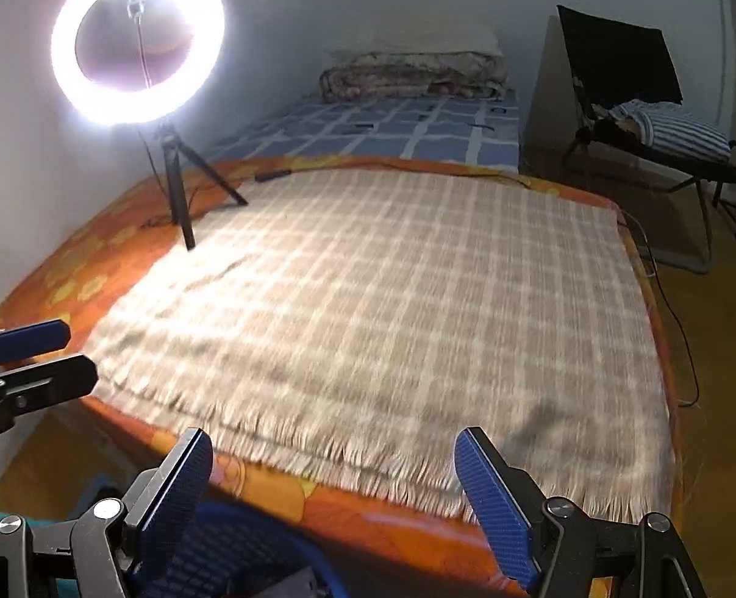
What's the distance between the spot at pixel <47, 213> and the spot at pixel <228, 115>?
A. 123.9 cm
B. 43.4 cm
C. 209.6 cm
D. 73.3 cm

D. 73.3 cm

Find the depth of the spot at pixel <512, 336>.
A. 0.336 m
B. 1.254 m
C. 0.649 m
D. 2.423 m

A. 0.336 m

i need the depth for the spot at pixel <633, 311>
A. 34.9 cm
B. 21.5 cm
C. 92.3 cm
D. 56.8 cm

A. 34.9 cm

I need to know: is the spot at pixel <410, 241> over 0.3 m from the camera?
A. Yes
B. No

A. Yes

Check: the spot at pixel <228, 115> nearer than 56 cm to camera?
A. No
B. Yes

A. No

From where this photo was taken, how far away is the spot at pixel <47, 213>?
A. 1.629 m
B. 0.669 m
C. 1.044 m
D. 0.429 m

B. 0.669 m

